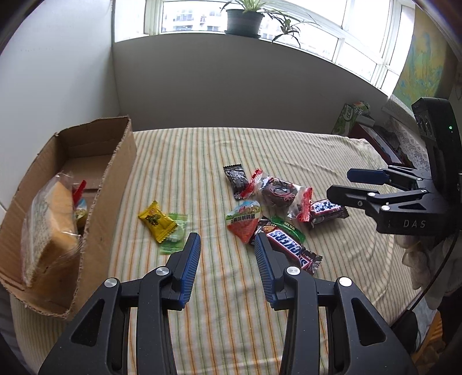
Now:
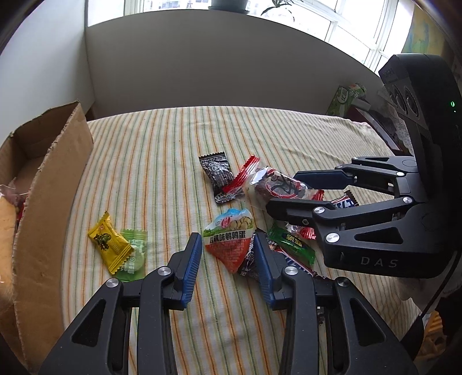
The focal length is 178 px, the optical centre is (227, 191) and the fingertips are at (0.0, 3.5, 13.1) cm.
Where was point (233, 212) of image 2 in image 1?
[247, 203]
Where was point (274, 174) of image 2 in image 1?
[274, 180]
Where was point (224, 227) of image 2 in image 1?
[241, 212]
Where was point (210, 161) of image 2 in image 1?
[231, 170]
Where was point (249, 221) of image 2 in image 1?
[258, 208]
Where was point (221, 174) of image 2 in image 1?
[239, 179]
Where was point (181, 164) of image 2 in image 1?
[209, 171]
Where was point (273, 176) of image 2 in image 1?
[273, 182]
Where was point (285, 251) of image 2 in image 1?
[282, 230]
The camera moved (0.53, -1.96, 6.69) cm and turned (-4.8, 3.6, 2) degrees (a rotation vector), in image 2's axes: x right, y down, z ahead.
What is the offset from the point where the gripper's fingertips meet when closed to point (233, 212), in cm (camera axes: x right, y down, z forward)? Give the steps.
Same point in image 1: (247, 203)
Lens distortion: small
Without the rotation = (247, 203) rotated by (4.8, -3.6, -2) degrees = (236, 188)
Parallax in y = 188 − 212 = -24 px
Pixels from centre = 188 − 191 = -3 px
Depth = (focal length × move down − pixels from centre × move ahead) / parallax = (178 × (-1.96) − (-3) × 6.69) / (-24) = (-348.88 − (-20.07)) / (-24) = -328.81 / (-24) = 13.7 cm
Right of the camera = (x − centre x) × depth / focal length = (233 − 227) × 13.7 / 178 = 0.5 cm
Down from the camera = (y − centre y) × depth / focal length = (212 − 191) × 13.7 / 178 = 1.6 cm
From the fingertips = (right, down, depth) − fingertips = (0.5, 1.6, 13.7) − (0.0, 3.5, 13.1) = (0.5, -1.9, 0.6) cm
Between the fingers? maybe
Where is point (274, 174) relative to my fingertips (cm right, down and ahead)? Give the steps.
Same point in image 1: (274, 180)
Lens distortion: too large to triangulate
Depth by eye ≈ 14.8 cm
Right of the camera = (x − centre x) × depth / focal length = (274 − 227) × 14.8 / 178 = 3.9 cm
Down from the camera = (y − centre y) × depth / focal length = (174 − 191) × 14.8 / 178 = -1.4 cm
From the fingertips = (right, down, depth) − fingertips = (3.9, -1.4, 14.8) − (0.0, 3.5, 13.1) = (3.9, -4.9, 1.7) cm
Between the fingers? no
